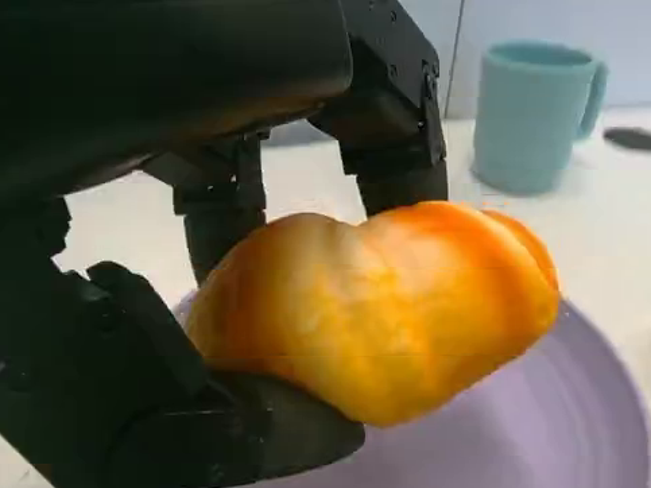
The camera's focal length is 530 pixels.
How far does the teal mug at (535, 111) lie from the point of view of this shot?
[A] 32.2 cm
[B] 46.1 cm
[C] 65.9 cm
A
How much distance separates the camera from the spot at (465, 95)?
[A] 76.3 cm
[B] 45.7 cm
B
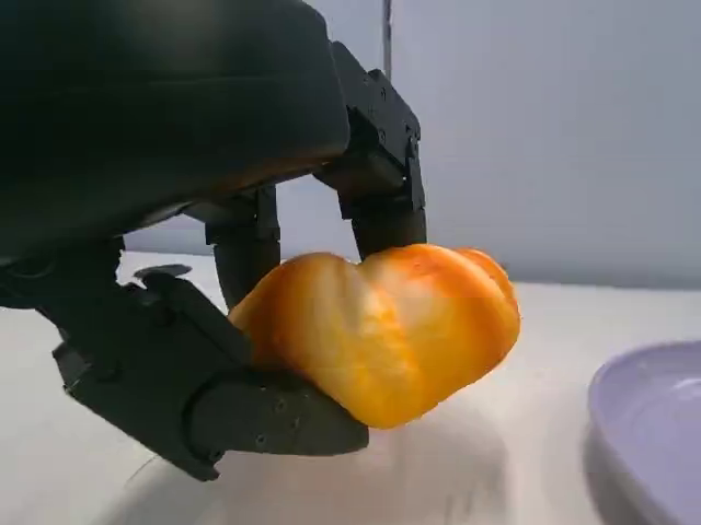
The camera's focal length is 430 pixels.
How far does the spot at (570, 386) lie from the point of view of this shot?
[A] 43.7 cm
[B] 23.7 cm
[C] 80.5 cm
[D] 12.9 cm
B
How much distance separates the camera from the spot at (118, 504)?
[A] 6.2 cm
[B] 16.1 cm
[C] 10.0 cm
B
